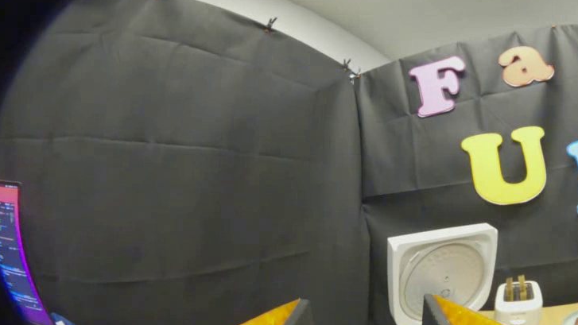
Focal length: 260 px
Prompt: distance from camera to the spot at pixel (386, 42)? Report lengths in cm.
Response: ~276.0 cm

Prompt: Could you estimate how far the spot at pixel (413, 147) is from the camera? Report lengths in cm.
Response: ~106.4 cm

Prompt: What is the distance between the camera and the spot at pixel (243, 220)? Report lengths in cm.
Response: ~80.3 cm

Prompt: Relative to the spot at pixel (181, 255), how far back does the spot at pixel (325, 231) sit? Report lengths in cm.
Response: ~38.1 cm

